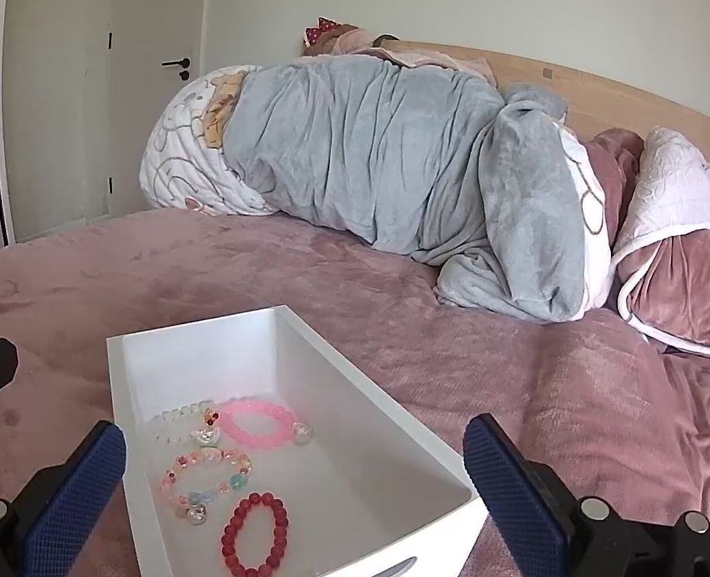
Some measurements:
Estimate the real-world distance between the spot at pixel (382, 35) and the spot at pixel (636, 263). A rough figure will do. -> 109 centimeters
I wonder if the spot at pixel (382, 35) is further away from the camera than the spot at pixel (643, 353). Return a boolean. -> True
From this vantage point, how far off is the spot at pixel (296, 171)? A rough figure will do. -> 86 centimeters
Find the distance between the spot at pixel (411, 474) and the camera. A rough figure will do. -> 25 centimeters
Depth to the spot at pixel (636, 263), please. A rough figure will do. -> 64 centimeters
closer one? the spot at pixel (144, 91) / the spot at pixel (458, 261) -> The spot at pixel (458, 261)
